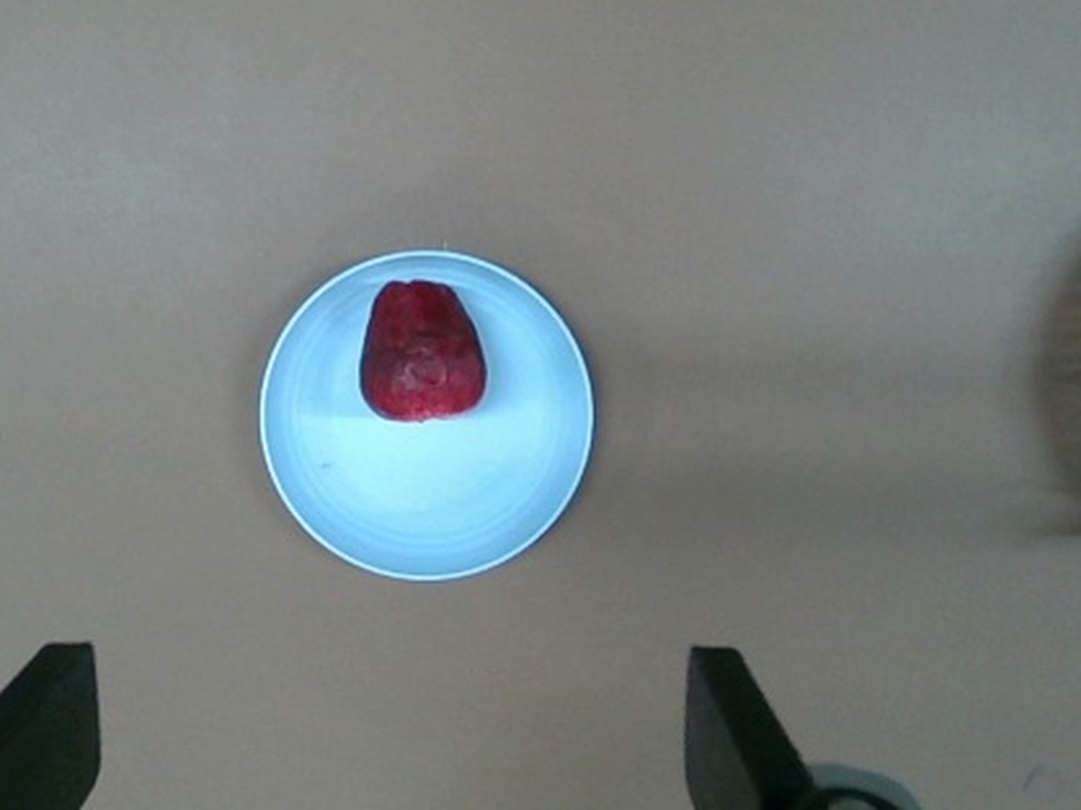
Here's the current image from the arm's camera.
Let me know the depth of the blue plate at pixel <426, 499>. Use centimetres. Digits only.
61.8

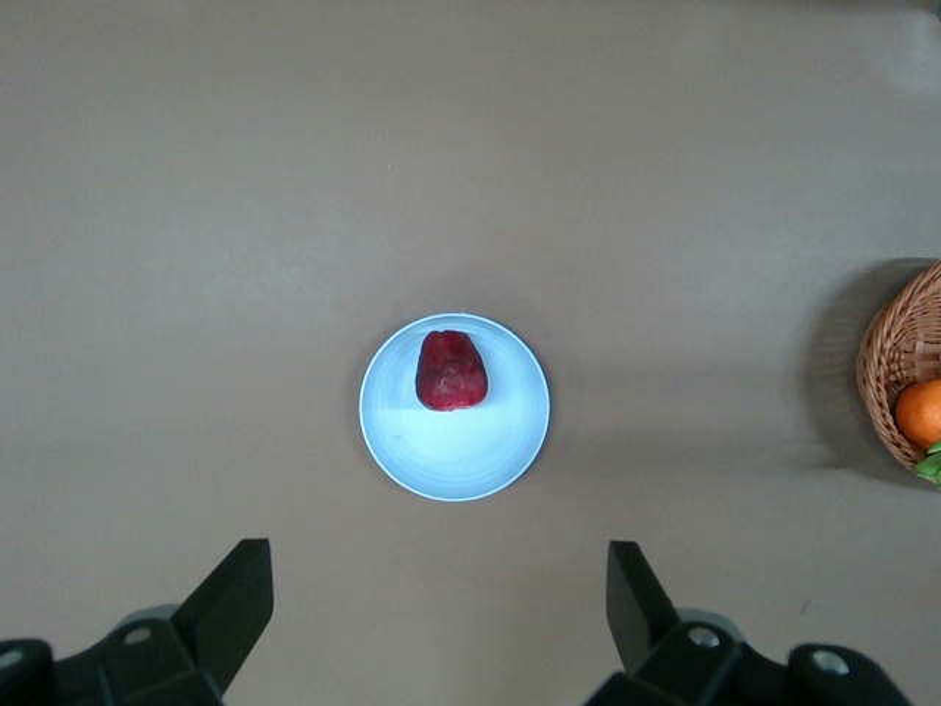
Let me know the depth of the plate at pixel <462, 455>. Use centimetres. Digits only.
61.8

